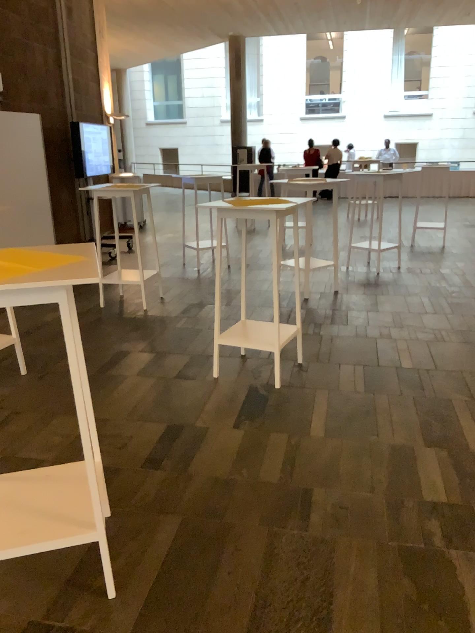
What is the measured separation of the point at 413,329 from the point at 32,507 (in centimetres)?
350

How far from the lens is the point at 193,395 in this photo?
3395 mm

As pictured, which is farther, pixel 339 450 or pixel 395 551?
pixel 339 450

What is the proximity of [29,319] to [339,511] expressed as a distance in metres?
2.80

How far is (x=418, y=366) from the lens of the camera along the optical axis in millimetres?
3803

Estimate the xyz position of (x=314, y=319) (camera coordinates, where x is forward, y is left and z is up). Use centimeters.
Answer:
(488, -70, -4)

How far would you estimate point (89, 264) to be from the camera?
5.42 feet

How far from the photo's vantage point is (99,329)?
4.61 meters

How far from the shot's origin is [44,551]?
6.60 ft

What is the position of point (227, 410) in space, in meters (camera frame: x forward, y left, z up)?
(3.20, 0.07, -0.58)

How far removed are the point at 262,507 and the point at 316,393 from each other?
3.86ft

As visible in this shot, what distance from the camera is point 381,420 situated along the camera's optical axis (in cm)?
305

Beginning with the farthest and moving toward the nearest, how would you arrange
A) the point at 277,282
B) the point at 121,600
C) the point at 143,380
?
the point at 143,380 → the point at 277,282 → the point at 121,600

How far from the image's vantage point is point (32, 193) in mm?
3662

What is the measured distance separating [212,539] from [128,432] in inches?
39.1

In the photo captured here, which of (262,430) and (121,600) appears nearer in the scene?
(121,600)

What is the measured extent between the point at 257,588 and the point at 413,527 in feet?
2.38

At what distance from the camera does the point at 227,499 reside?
2.40m

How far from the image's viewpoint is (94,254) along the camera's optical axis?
173 cm

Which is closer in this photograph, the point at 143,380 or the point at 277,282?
the point at 277,282

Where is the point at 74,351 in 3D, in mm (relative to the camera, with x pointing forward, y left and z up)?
(1743, 539, -120)

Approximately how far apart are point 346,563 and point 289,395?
142 centimetres

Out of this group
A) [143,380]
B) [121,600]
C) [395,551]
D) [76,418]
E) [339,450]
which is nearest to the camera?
[121,600]
